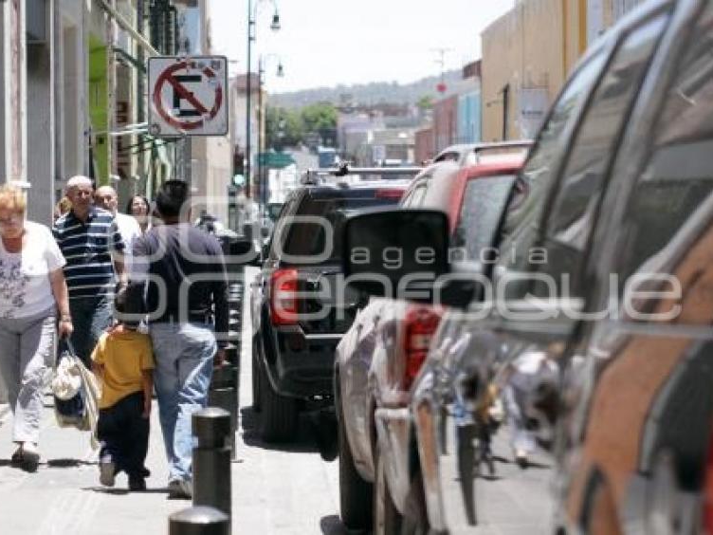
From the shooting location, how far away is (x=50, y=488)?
359 inches

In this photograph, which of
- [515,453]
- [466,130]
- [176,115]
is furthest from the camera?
[466,130]

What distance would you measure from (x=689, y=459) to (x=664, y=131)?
1.02 metres

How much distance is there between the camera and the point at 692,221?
3.50 meters

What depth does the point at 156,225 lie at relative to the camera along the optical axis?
29.8ft

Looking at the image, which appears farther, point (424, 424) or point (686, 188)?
point (424, 424)

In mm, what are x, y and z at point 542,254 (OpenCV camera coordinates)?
(440, -30, 3745)

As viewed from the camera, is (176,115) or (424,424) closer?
(424,424)

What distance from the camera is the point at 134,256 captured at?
29.1 ft

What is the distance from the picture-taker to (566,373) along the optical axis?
3.03 meters

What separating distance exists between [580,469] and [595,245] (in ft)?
1.72

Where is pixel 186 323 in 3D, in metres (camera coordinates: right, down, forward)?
(-0.95, 0.31, 8.83)

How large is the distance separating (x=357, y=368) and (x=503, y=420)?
353 centimetres

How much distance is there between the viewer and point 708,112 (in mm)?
3614

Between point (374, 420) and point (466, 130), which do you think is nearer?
point (374, 420)

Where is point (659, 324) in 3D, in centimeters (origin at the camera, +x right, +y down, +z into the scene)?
(56, 11, 293)

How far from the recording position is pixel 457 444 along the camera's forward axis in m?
4.13

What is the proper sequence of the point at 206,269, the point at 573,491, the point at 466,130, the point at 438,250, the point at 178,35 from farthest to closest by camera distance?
the point at 466,130 > the point at 178,35 > the point at 206,269 > the point at 438,250 > the point at 573,491

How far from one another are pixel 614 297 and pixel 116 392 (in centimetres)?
638

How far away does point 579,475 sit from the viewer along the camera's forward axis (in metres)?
2.83

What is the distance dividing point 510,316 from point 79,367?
20.9 feet

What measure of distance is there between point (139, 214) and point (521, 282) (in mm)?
11626

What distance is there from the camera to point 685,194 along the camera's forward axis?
12.9ft
